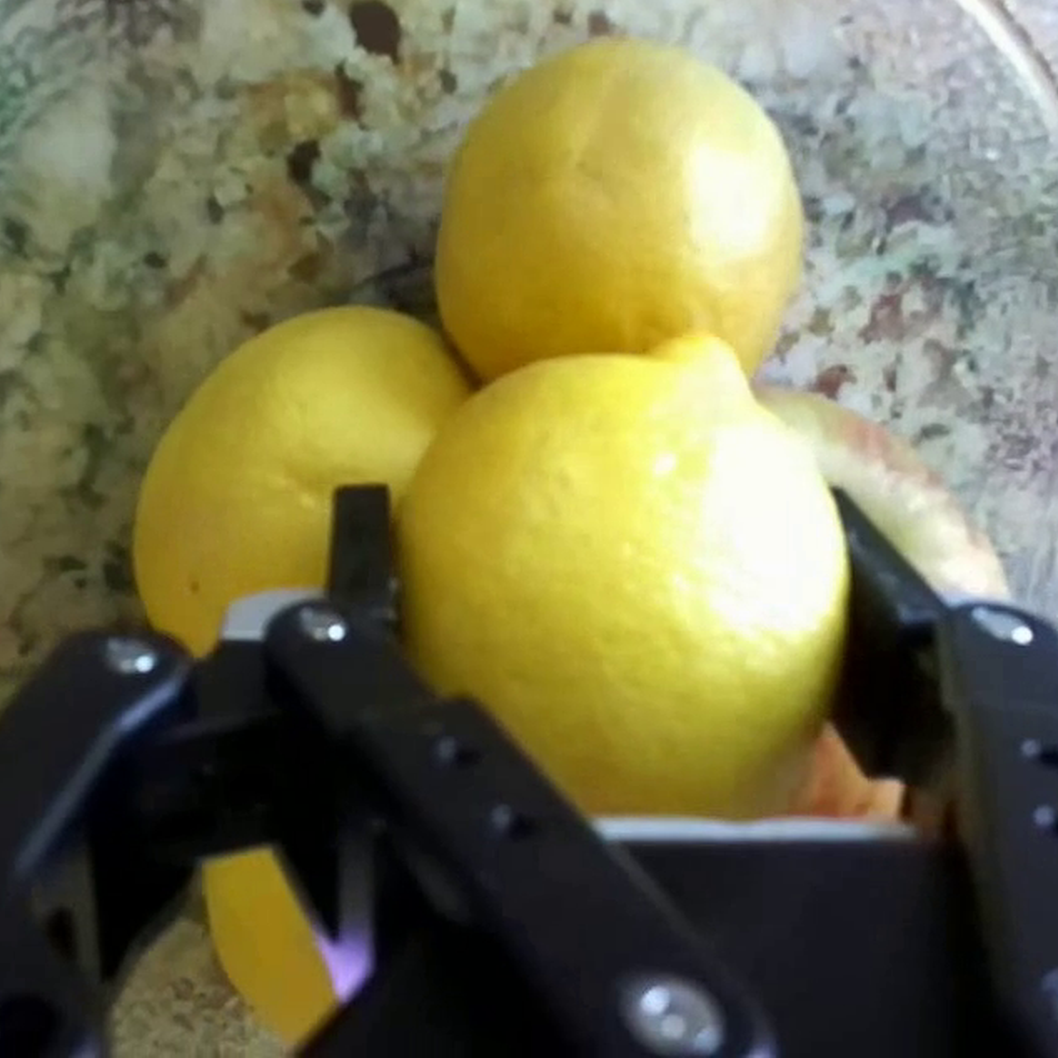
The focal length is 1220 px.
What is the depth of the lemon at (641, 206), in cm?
18.0
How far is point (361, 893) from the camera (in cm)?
10.4
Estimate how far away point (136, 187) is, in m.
0.21
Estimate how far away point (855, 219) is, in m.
0.25
